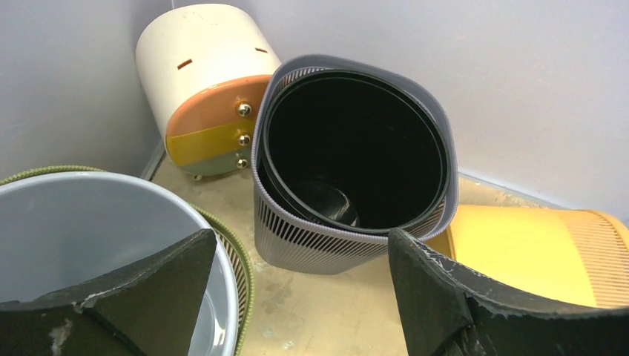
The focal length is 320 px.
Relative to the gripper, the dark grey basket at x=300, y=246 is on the left.
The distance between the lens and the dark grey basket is 0.40 m.
